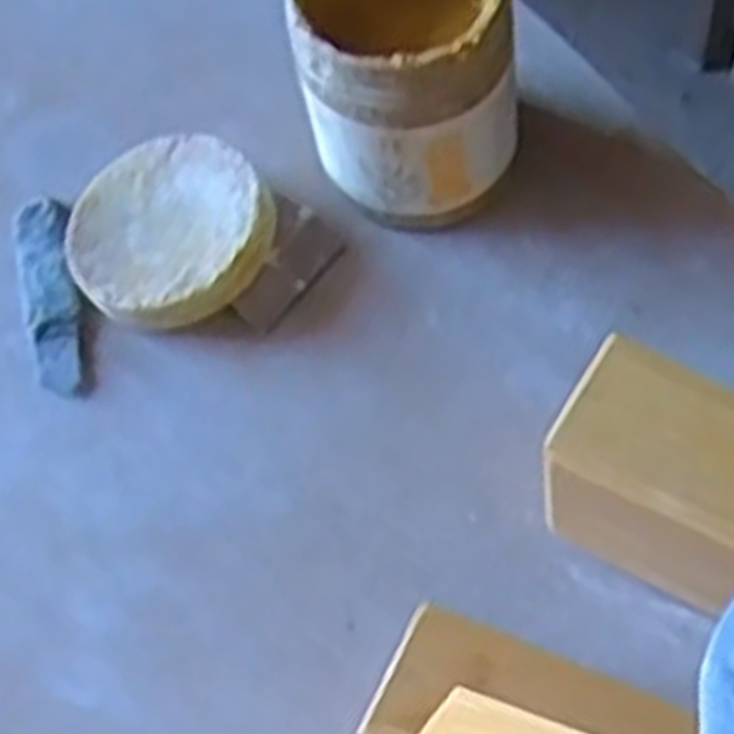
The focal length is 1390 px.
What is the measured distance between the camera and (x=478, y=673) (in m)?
0.416

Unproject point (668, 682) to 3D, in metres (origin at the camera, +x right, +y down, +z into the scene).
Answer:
(0.108, 0.114, 0.488)

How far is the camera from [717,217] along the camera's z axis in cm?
57.0

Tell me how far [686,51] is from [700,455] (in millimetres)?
729

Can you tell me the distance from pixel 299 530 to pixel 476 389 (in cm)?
8.9

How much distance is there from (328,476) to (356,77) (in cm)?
14.7

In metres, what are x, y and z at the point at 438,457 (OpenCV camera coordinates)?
(0.027, 0.035, 0.537)

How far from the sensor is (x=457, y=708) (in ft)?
1.130

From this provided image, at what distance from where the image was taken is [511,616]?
0.507 m

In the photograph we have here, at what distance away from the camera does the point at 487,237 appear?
1.923 feet

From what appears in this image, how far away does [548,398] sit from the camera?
0.546m

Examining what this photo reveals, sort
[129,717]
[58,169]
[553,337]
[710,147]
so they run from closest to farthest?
[129,717]
[553,337]
[58,169]
[710,147]

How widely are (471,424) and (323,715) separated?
12.6cm

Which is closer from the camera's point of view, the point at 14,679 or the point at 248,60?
the point at 14,679

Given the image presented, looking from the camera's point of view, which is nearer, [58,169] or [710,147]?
[58,169]

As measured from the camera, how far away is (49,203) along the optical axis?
61.3cm

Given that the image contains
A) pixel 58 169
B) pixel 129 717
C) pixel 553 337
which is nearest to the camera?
pixel 129 717

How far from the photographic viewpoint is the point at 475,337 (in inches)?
22.14

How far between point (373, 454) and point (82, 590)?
4.71 inches

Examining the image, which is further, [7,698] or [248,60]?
[248,60]

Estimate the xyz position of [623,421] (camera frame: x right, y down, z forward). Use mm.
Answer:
(84, 18, 455)

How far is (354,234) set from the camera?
0.592 meters

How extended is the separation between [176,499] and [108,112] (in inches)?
7.48
